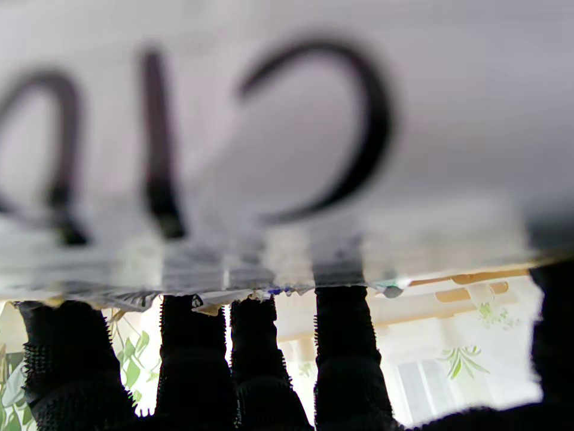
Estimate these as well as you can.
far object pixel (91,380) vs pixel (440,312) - pixel (440,312)
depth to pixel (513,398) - 57cm
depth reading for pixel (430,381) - 58cm
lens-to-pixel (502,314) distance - 63cm
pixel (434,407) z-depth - 56cm
